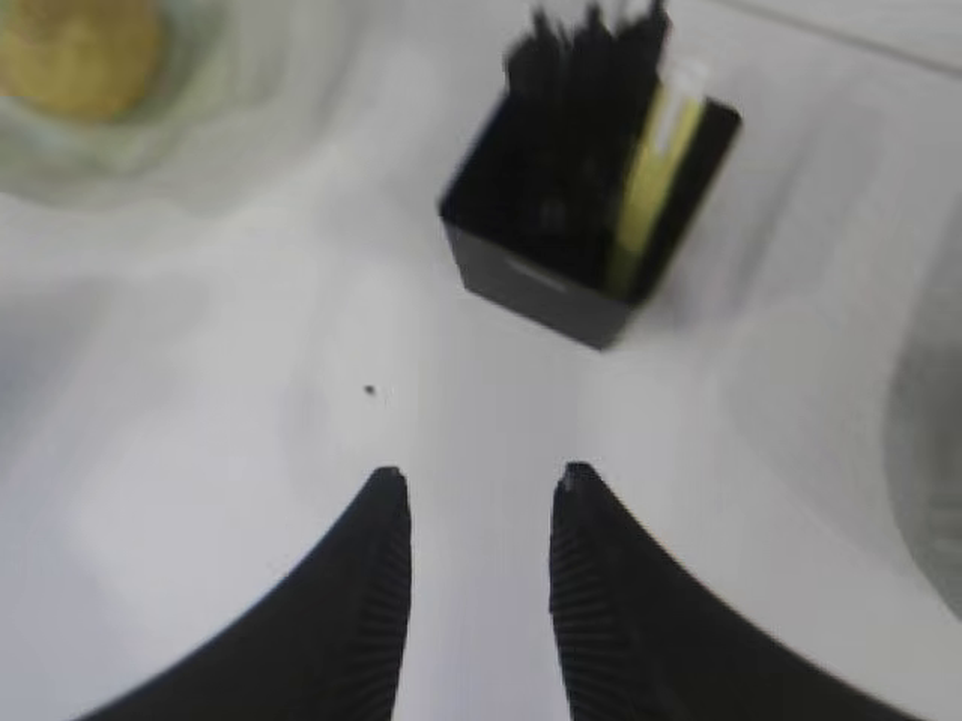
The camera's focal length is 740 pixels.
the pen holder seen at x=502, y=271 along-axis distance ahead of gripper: 0.147 m
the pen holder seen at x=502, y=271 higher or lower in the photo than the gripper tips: higher
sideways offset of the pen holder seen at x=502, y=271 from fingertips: right: 0.012 m
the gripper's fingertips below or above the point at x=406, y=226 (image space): below
